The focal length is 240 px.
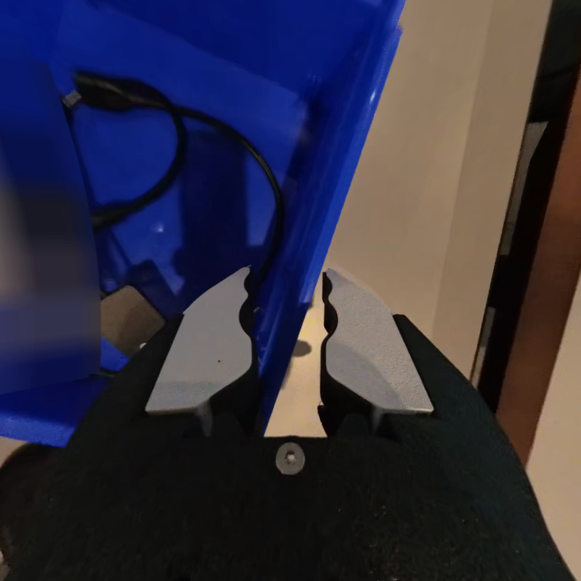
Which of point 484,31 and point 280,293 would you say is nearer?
point 280,293

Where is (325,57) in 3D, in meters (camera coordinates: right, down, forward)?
(0.021, -0.143, 0.149)

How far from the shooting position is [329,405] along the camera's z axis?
0.075 meters

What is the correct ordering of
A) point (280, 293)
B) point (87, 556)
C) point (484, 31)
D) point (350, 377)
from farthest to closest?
point (484, 31)
point (280, 293)
point (350, 377)
point (87, 556)

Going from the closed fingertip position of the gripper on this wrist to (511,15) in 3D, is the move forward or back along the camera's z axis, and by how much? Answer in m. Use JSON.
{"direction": "forward", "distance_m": 0.060}

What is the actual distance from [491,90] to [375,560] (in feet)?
1.037

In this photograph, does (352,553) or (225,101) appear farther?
(225,101)

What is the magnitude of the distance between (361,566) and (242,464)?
2.4 centimetres

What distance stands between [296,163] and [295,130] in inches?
0.96

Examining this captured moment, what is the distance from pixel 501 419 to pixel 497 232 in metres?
0.167

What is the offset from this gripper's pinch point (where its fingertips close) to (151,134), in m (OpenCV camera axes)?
(-0.101, -0.103, 0.035)

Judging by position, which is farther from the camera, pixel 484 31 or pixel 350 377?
pixel 484 31

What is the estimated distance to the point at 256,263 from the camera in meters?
0.201

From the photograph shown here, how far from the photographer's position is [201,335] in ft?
0.271

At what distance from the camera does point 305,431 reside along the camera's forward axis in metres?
0.228

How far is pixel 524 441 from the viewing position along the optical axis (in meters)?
0.196

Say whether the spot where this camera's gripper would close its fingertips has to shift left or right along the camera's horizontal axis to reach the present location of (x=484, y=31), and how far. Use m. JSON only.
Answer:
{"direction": "right", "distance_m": 0.160}

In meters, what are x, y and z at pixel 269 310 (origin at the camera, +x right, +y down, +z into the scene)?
(-0.014, 0.014, 0.163)

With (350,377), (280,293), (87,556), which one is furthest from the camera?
(280,293)

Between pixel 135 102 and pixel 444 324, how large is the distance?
0.308 meters

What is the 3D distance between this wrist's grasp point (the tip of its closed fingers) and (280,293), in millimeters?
15

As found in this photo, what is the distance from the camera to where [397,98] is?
20.0 cm

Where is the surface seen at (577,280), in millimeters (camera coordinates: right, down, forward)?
(206, -7, 175)

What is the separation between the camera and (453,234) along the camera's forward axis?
0.222 metres

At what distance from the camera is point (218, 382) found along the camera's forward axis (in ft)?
0.220

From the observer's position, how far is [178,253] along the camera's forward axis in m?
0.191
